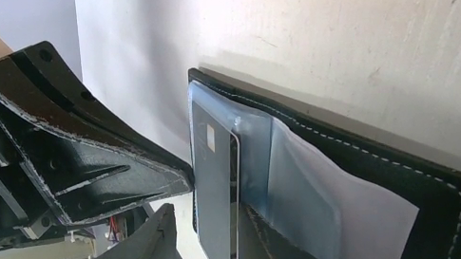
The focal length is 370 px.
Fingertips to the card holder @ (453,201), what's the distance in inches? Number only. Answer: 3.4
